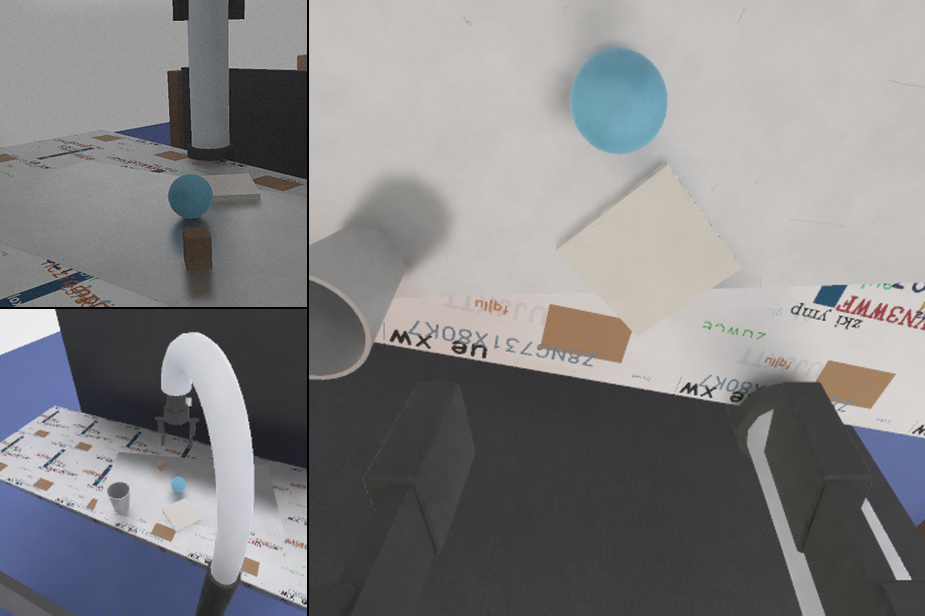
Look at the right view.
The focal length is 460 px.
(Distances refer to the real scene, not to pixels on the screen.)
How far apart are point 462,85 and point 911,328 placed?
1.318 feet

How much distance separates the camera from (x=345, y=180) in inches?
12.49

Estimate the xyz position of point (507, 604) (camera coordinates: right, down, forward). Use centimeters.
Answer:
(-11.8, 32.0, 50.3)

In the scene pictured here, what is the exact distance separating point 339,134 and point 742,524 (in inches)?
26.16

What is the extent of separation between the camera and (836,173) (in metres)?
0.33

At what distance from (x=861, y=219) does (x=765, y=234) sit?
0.238 ft

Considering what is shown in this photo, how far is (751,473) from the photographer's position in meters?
0.76

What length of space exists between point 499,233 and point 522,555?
0.41 meters

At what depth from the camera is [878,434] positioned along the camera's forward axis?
1729 mm

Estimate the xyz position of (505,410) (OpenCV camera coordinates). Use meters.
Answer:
(-0.177, 0.161, 0.737)

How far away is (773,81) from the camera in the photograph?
29.3 cm

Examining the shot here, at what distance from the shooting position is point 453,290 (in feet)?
1.19

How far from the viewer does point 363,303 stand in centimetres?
27.2

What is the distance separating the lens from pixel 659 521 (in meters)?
0.64

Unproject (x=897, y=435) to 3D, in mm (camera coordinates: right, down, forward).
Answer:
(1067, 486, 1737)

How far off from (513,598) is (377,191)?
1.450 ft

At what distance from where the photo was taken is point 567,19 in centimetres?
27.2

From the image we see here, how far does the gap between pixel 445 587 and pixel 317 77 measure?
19.29 inches
